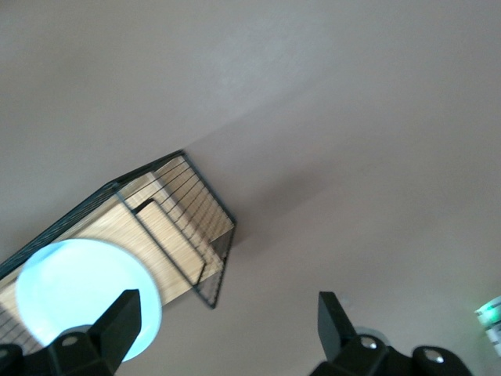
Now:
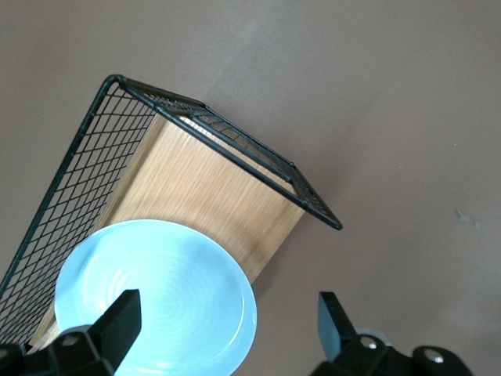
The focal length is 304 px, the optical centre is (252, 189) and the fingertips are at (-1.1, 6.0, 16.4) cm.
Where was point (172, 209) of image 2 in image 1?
[126, 240]
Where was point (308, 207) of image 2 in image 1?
[196, 287]
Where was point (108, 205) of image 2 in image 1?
[83, 221]
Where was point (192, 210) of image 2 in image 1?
[140, 245]
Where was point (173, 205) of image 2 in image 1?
[128, 237]
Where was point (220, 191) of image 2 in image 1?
[162, 241]
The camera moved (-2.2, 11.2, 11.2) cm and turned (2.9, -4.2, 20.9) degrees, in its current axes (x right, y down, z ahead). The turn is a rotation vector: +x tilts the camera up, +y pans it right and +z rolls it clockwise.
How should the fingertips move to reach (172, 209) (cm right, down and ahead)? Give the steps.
Match in image 1: (126, 240)
Lens distortion: small
Without the rotation = (126, 240) rotated by (-2.9, 4.2, -20.9) degrees = (178, 292)
Parallax in y = 292 - 209 = 83 px
Pixels from centre = 292 - 189 = 103 px
Depth = (focal length × move down - pixels from centre × move ahead) / parallax = (304 × 11.2 - 103 × 11.2) / 83 = (3404.8 - 1153.6) / 83 = 2251.2 / 83 = 27.1 cm
Right of the camera = (x - centre x) × depth / focal length = (172 - 252) × 27.1 / 304 = -7.1 cm
Down from the camera = (y - centre y) × depth / focal length = (209 - 189) × 27.1 / 304 = 1.8 cm
Offset = (right, down, depth) - fingertips = (-7.1, 1.8, 27.1) - (-1.1, 6.0, 16.4) = (-6.0, -4.2, 10.7) cm
Between the fingers? no
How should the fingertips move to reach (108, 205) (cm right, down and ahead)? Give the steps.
Match in image 1: (83, 221)
Lens distortion: small
Without the rotation = (83, 221) rotated by (-2.9, 4.2, -20.9) degrees = (133, 288)
Parallax in y = 288 - 205 = 83 px
Pixels from centre = 288 - 189 = 99 px
Depth = (focal length × move down - pixels from centre × move ahead) / parallax = (304 × 11.2 - 99 × 11.2) / 83 = (3404.8 - 1108.8) / 83 = 2296 / 83 = 27.7 cm
Right of the camera = (x - centre x) × depth / focal length = (108 - 252) × 27.7 / 304 = -13.1 cm
Down from the camera = (y - centre y) × depth / focal length = (205 - 189) × 27.7 / 304 = 1.5 cm
Offset = (right, down, depth) - fingertips = (-13.1, 1.5, 27.7) - (-1.1, 6.0, 16.4) = (-12.0, -4.5, 11.3) cm
Between the fingers? no
